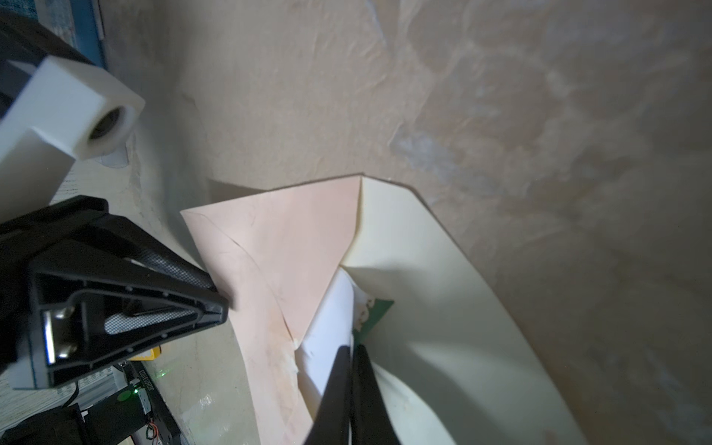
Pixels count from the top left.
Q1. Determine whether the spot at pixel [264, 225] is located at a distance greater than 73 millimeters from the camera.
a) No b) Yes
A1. b

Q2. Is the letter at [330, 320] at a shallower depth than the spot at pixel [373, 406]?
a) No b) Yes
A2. a

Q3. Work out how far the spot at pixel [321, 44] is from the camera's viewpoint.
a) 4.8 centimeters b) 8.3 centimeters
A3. b

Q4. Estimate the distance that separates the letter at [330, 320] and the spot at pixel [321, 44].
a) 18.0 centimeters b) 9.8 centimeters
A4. b

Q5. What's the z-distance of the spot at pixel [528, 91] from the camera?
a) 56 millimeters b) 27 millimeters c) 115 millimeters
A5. a

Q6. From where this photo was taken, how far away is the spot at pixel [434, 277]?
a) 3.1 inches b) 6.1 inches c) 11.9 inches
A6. a

